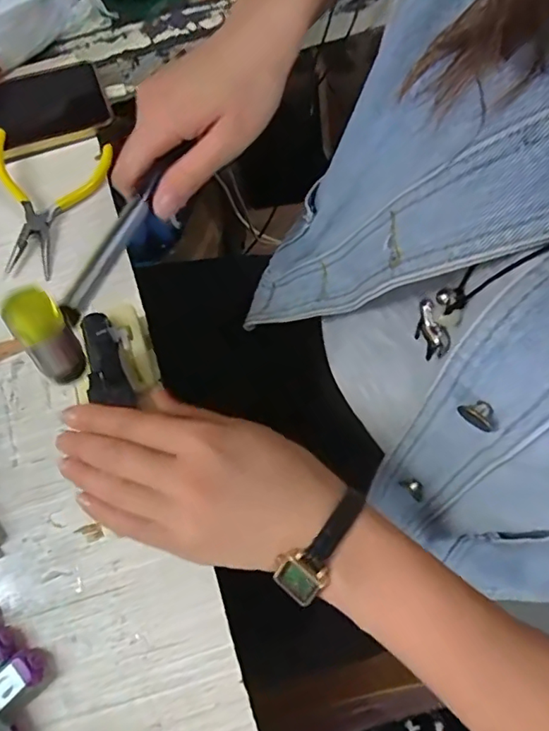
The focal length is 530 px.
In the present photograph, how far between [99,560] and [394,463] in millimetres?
186

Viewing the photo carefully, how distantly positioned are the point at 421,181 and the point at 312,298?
141 millimetres

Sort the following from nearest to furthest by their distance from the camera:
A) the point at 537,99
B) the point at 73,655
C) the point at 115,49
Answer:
the point at 537,99, the point at 73,655, the point at 115,49

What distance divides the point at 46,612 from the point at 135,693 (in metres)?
0.07

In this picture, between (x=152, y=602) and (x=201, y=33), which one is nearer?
(x=152, y=602)

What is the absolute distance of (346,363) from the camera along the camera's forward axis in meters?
0.38

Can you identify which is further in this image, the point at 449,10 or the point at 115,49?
the point at 115,49

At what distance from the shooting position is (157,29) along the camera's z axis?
477 mm

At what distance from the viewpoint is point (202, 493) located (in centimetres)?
25.4

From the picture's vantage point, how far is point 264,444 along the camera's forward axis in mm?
269

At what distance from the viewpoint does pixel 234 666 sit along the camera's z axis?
28.9 centimetres

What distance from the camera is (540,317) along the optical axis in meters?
0.21

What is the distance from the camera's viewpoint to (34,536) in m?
0.30

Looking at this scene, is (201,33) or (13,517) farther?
(201,33)

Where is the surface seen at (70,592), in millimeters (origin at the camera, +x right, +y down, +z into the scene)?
(-117, 130, 293)

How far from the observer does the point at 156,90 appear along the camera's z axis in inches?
11.05

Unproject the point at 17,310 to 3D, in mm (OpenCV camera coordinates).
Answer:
(-115, -25, 224)

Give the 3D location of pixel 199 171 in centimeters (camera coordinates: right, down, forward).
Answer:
(-4.3, -10.8, 28.9)

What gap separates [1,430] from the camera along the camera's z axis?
0.32m

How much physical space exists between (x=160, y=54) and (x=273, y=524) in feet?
1.46

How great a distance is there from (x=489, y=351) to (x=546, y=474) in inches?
2.32

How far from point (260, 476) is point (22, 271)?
0.778ft

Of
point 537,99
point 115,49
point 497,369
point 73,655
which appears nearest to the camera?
point 537,99
